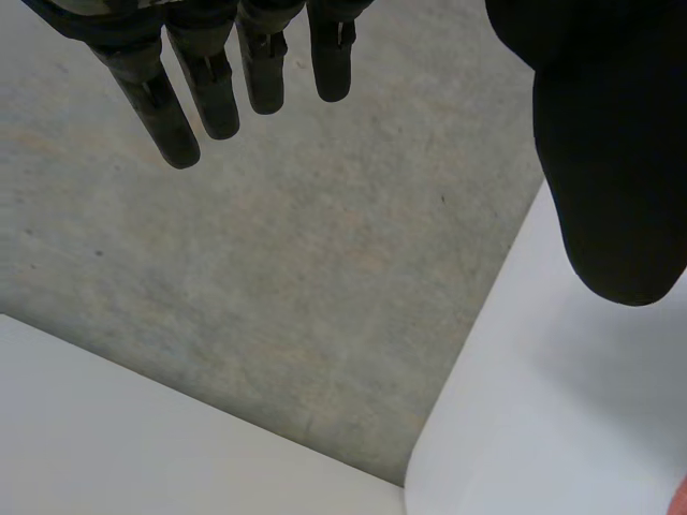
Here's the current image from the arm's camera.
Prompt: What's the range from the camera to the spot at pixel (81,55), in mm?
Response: about 505 mm

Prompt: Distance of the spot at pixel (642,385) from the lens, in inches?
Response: about 8.9 in

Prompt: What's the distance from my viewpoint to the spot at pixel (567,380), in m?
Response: about 0.293 m

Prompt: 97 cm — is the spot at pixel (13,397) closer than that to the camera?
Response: yes

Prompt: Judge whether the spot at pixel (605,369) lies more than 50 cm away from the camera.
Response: no

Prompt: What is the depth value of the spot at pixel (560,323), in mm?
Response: about 331 mm

